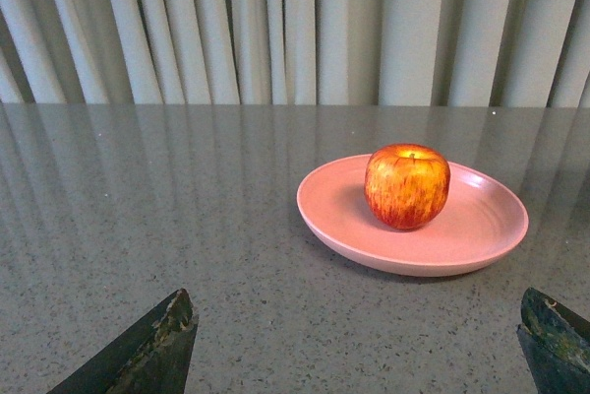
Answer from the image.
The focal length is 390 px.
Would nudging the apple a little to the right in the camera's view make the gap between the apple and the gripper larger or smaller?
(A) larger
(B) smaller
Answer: A
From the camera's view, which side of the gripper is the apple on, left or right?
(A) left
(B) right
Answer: B
